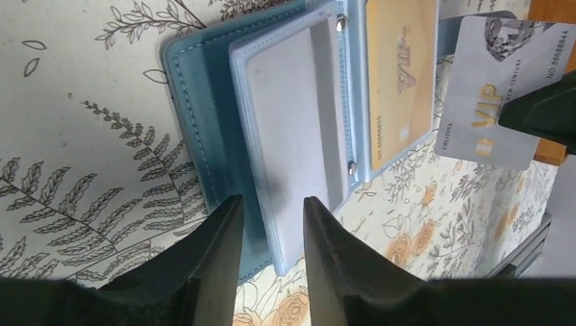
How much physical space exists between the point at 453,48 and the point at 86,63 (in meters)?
0.200

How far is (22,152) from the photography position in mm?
103

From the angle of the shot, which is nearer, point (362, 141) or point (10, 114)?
point (10, 114)

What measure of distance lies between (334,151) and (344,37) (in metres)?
0.048

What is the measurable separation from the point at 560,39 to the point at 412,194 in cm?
12.3

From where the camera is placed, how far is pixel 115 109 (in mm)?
117

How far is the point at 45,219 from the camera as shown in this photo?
0.112m

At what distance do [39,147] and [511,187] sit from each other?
48.0 cm

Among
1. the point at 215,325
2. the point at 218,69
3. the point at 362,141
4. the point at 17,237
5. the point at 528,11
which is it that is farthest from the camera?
the point at 528,11

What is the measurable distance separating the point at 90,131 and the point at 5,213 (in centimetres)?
2.9

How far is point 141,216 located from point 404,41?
0.140m

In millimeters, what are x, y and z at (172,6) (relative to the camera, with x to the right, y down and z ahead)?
(-34, -46, 119)

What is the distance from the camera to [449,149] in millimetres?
253

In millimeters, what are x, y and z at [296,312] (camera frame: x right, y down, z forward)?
(4, 78, 220)

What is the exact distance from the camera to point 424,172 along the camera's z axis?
0.929ft

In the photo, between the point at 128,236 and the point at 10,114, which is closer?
the point at 10,114

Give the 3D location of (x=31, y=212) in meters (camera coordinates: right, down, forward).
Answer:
(-0.069, 0.013, 0.109)

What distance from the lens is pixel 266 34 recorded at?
13.0 cm

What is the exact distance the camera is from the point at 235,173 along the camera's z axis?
15.0 centimetres

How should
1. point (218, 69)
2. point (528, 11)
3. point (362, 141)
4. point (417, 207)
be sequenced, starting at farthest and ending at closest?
point (528, 11) > point (417, 207) > point (362, 141) > point (218, 69)

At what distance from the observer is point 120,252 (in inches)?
5.21

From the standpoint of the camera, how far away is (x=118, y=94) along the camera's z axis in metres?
0.116

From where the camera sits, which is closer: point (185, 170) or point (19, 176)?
point (19, 176)
